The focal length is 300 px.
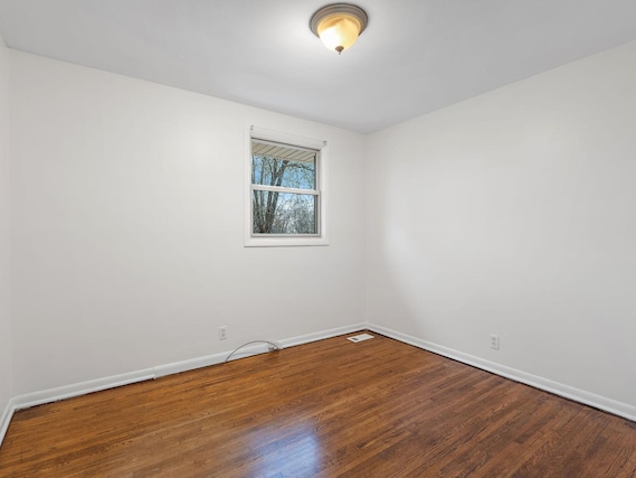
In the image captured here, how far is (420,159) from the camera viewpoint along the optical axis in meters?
3.57

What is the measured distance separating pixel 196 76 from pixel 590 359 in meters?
3.87

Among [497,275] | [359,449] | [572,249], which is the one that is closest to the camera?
[359,449]

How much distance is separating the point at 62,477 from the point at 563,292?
3.52m

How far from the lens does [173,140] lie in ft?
9.12

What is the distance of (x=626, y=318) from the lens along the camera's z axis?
7.26ft

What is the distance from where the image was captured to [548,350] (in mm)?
2575

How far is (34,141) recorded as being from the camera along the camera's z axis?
2.20 meters

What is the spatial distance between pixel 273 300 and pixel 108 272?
159 cm

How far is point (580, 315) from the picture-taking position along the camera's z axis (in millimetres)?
2410

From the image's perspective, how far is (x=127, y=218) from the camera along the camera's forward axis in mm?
2570

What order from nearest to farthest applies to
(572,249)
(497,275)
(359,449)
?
(359,449) < (572,249) < (497,275)

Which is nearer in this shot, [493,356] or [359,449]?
[359,449]

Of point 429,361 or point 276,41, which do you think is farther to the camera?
point 429,361

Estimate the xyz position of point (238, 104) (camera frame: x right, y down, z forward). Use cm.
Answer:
(-83, -139, 314)

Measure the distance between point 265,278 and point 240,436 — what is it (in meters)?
1.65

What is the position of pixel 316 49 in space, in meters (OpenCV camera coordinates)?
(-0.01, -1.38, 2.22)

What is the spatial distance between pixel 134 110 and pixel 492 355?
12.9ft

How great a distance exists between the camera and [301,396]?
7.88ft

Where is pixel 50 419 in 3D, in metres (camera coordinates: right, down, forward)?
(-1.85, 1.24, 2.05)

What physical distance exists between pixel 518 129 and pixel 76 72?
3.71m

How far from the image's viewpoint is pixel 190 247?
2875 millimetres

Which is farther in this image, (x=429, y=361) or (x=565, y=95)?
(x=429, y=361)
